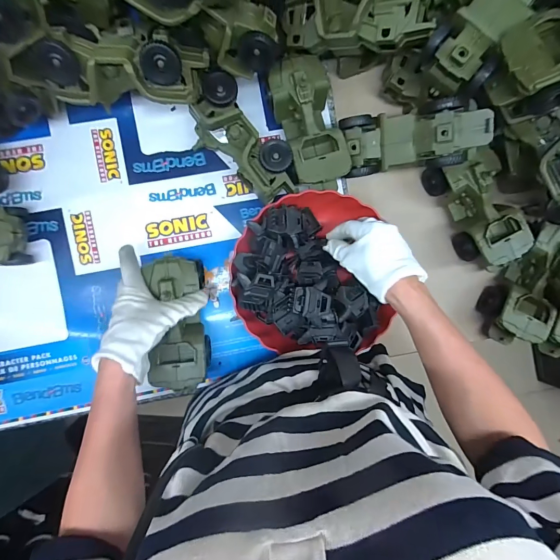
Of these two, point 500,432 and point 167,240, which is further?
point 167,240

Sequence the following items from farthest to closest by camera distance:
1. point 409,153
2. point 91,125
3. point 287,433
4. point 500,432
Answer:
1. point 91,125
2. point 409,153
3. point 500,432
4. point 287,433

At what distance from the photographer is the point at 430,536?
16.4cm

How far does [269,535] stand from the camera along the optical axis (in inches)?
7.03

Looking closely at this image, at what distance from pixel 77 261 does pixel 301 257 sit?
336mm

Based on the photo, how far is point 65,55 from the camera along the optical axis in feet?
1.225

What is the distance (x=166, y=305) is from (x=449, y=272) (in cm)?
44.4

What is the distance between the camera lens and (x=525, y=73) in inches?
13.82

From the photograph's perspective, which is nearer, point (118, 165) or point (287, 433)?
point (287, 433)

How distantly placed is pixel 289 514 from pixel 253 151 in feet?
1.354

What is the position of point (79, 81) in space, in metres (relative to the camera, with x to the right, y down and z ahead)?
(-0.239, -0.236, 0.404)

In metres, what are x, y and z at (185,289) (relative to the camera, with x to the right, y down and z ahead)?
(-0.126, 0.013, 0.455)

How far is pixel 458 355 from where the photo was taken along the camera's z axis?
348 millimetres

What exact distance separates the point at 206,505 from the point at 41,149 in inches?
21.32

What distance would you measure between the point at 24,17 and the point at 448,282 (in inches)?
25.17

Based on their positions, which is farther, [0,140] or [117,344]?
[0,140]

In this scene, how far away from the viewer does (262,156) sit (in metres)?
0.448

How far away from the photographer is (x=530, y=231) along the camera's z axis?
481 millimetres

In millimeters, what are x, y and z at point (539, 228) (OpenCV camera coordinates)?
(371, -74, 486)

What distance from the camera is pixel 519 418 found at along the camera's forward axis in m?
0.324

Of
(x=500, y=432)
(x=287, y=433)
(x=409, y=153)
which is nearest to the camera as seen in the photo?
(x=287, y=433)

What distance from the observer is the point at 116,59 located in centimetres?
38.8

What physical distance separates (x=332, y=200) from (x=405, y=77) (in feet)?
0.635
